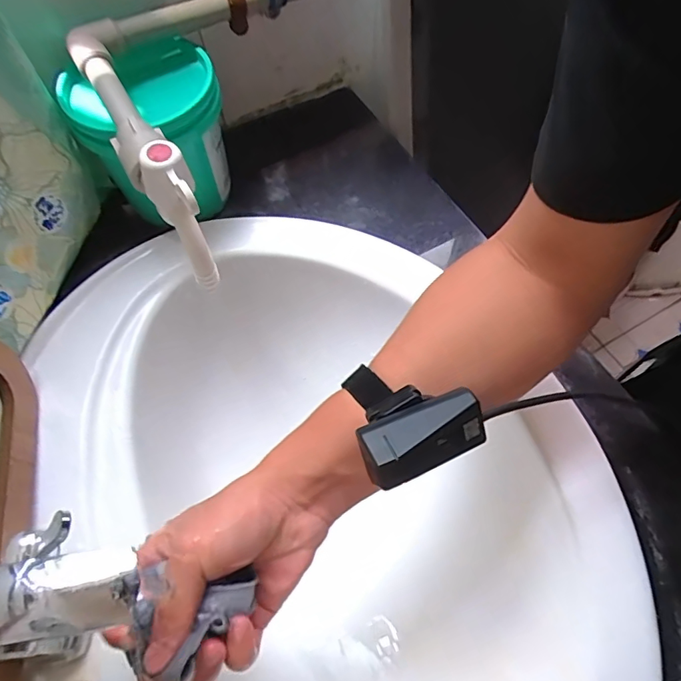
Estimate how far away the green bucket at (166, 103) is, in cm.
46.2
